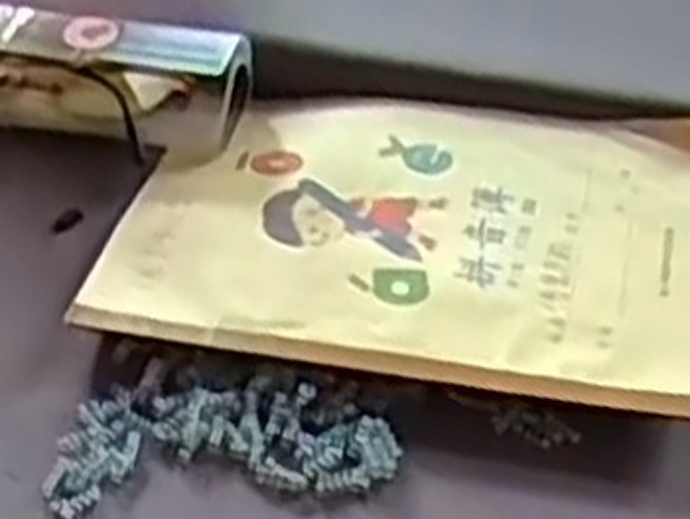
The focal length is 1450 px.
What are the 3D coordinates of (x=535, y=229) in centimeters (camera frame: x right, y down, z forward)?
(6.9, -1.1, 52.1)

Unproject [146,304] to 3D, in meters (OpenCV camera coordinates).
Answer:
(-0.067, 0.015, 0.491)

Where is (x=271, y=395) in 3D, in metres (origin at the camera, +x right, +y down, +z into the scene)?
(-0.024, 0.044, 0.471)

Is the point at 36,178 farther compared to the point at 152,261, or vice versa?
the point at 36,178

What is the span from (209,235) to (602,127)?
160mm

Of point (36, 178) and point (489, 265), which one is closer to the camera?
point (489, 265)

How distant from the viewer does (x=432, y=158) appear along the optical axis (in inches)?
21.58

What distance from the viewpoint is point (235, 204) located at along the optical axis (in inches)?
21.02

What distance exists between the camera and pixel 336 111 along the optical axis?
0.574 metres

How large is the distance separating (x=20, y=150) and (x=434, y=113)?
0.162 meters

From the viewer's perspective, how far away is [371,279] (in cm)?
50.2

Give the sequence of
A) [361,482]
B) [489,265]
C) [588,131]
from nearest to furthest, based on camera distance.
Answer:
[361,482], [489,265], [588,131]

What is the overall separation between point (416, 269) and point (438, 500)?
0.090 metres

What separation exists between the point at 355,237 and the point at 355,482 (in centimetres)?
10.1

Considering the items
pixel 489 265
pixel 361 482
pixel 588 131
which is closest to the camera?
pixel 361 482

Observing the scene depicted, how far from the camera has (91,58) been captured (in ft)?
1.834

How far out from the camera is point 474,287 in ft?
1.633

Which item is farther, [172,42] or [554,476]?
[172,42]

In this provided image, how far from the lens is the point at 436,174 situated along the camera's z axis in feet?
1.778

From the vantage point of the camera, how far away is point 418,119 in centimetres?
56.3

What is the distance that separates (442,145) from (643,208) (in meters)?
0.080

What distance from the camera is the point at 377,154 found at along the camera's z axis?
1.807 feet

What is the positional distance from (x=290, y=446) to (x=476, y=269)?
9.5 centimetres
